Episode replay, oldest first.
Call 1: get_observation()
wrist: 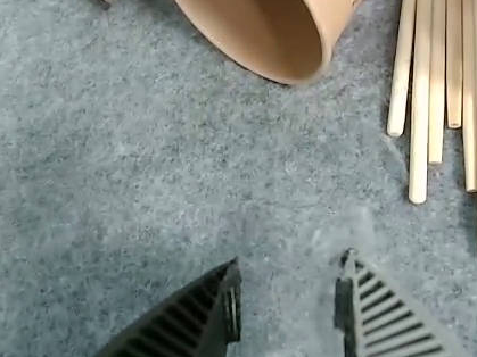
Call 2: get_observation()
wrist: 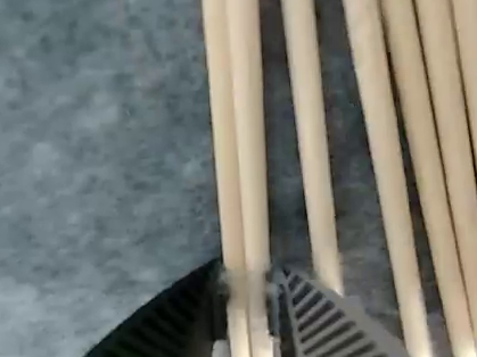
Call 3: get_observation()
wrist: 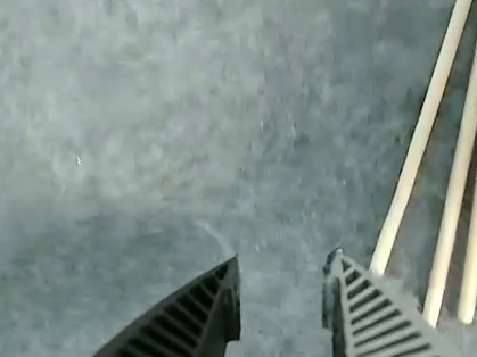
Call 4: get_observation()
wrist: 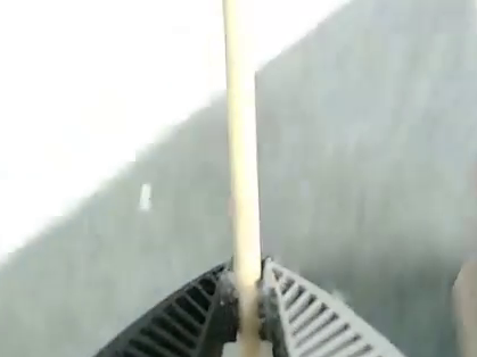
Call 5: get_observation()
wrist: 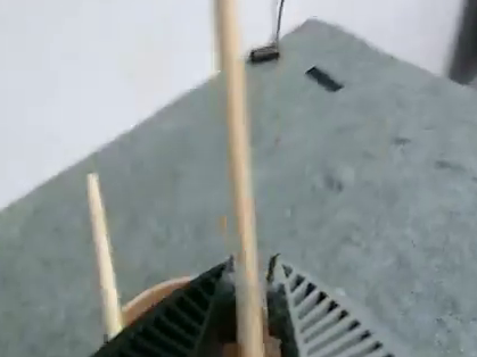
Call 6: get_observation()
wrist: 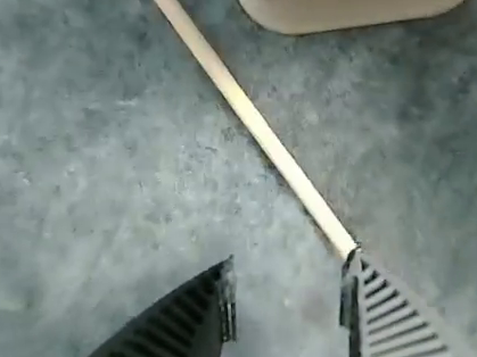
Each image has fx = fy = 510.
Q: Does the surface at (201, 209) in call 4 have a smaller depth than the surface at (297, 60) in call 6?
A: no
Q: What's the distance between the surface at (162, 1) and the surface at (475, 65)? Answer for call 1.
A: around 13.7 cm
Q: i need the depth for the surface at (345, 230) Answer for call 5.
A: around 44.5 cm
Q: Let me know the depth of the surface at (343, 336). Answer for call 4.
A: around 9.7 cm
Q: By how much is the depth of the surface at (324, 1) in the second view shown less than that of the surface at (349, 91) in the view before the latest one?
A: 46.4 cm
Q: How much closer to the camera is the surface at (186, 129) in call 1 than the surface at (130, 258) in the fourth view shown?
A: 22.2 cm
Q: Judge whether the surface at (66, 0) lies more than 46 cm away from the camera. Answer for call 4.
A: no
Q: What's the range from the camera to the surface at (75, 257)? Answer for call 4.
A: around 44.9 cm
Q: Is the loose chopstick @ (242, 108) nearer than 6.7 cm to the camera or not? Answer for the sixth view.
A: no
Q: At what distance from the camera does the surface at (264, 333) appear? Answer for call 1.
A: around 17.3 cm
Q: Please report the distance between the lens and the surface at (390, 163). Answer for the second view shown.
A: around 12.0 cm
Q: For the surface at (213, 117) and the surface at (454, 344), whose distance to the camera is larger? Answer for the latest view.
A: the surface at (213, 117)
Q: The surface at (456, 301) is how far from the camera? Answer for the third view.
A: around 18.8 cm
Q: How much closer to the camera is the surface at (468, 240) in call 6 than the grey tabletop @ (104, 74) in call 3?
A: 8.1 cm
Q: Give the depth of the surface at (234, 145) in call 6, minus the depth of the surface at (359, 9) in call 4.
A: -32.5 cm
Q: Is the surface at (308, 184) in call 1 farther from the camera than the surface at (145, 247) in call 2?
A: yes
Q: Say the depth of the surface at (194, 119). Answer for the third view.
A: around 21.7 cm
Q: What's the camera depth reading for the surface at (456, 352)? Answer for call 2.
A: around 13.7 cm
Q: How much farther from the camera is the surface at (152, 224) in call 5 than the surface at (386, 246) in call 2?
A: 32.6 cm
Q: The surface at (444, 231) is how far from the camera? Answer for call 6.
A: around 14.8 cm
